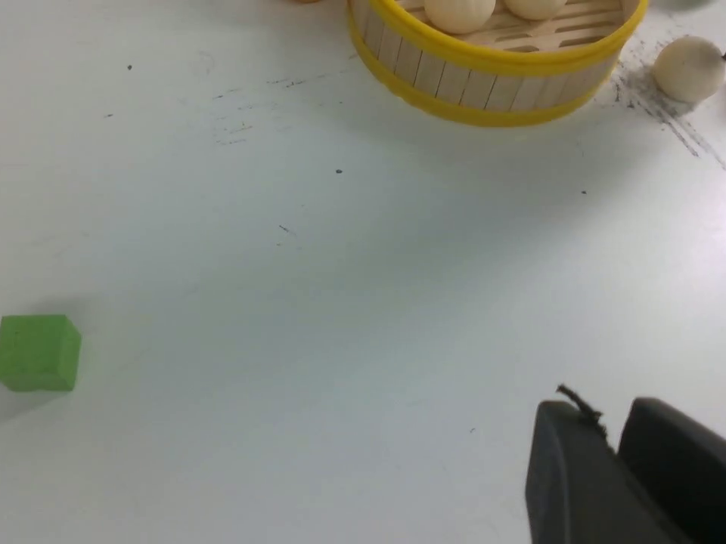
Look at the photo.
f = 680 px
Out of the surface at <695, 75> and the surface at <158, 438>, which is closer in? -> surface at <158, 438>
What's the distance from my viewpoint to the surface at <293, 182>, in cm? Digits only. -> 48.1
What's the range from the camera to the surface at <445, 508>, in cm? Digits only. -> 38.5
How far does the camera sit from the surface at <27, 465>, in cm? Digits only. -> 37.6
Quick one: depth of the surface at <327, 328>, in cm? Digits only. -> 43.1
